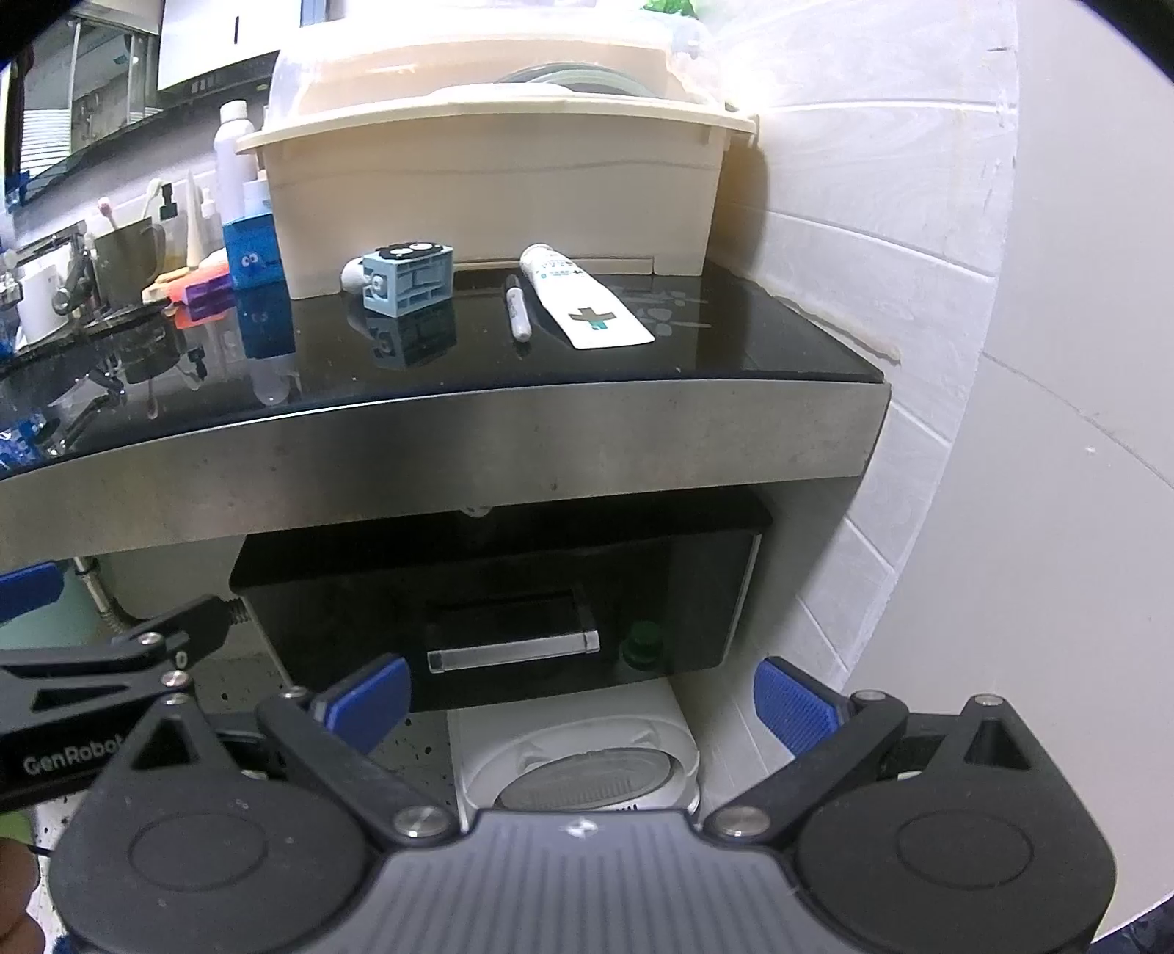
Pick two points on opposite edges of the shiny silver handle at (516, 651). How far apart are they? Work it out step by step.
True size ≈ 14.3 cm
Edge pixels: (428, 663), (599, 640)
Size in pixels = sqrt((599 - 428)^2 + (663 - 640)^2) = 173 px
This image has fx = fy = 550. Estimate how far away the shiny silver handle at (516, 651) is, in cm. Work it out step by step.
Depth = focal length * true size / size in pixels = 550 * 14.3 / 173 = 45.5 cm
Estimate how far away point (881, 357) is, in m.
0.307
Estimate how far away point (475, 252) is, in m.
0.395
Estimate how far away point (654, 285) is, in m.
0.408
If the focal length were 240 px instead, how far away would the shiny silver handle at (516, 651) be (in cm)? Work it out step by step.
Depth = focal length * true size / size in pixels = 240 * 14.3 / 173 = 19.8 cm
